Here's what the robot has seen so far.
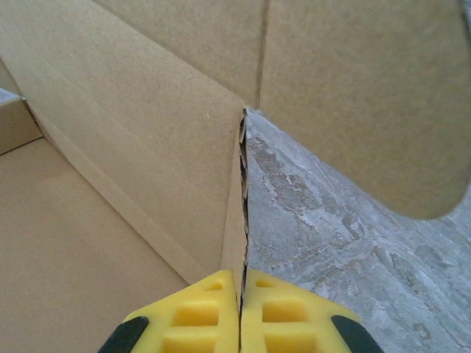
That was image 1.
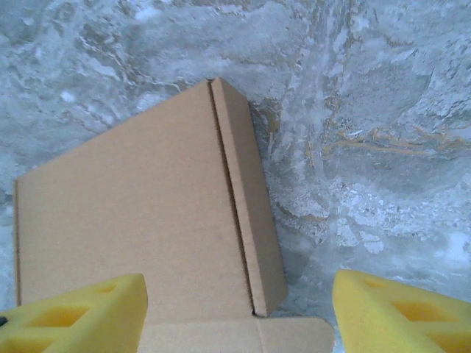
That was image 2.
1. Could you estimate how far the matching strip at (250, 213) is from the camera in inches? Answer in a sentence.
From the viewpoint of this photo, the matching strip at (250, 213) is 7.3 inches away.
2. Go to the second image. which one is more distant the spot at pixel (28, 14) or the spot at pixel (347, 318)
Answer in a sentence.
Depth comparison of the spot at pixel (28, 14) and the spot at pixel (347, 318): the farther is the spot at pixel (28, 14).
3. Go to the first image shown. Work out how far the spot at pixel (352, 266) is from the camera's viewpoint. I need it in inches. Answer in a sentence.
Measured from the camera, the spot at pixel (352, 266) is 10.8 inches away.
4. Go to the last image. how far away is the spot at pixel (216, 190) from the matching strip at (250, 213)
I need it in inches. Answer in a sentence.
Between the matching strip at (250, 213) and the spot at pixel (216, 190), the distance is 1.1 inches.
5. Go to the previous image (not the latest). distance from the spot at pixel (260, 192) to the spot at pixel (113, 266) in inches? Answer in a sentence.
distance from the spot at pixel (260, 192) to the spot at pixel (113, 266) is roughly 6.3 inches
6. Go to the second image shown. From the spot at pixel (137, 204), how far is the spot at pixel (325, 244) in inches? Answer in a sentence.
In the real scene, the spot at pixel (137, 204) and the spot at pixel (325, 244) are separated by 5.7 inches, point to point.
